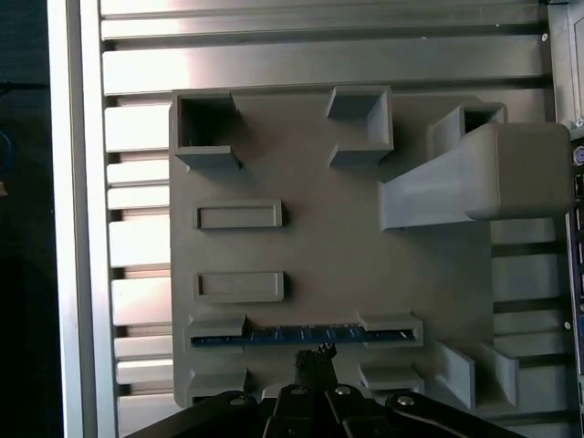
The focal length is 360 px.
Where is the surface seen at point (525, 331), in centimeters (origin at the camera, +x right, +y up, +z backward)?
(16.6, -7.6, -25.3)

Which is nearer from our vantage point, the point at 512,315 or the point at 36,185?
the point at 512,315

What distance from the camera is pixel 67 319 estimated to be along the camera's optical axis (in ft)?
0.797

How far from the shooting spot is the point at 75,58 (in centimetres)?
25.0

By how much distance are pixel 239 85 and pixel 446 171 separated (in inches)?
6.55

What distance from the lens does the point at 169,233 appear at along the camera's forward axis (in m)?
0.246

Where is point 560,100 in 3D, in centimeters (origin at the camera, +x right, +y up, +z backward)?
(18.7, 8.5, -24.7)

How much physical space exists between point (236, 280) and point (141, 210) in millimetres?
83

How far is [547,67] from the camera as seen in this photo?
255 millimetres

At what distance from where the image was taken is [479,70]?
0.255 meters

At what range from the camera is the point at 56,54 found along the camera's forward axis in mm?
248

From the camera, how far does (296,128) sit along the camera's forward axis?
0.799 ft

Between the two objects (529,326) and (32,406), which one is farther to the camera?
(32,406)

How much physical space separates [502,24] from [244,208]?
0.227m

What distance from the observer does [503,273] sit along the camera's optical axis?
25.2 cm

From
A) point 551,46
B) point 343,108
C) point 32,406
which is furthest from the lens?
point 32,406

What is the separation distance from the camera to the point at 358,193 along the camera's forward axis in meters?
0.243

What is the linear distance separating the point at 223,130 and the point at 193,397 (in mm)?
170

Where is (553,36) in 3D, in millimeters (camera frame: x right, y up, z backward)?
(182, 130, -248)

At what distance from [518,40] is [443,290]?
0.187 metres

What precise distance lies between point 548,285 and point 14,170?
1315mm

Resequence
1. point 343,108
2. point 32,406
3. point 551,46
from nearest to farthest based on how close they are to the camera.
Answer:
point 343,108 → point 551,46 → point 32,406

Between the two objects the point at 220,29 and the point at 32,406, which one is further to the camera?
the point at 32,406
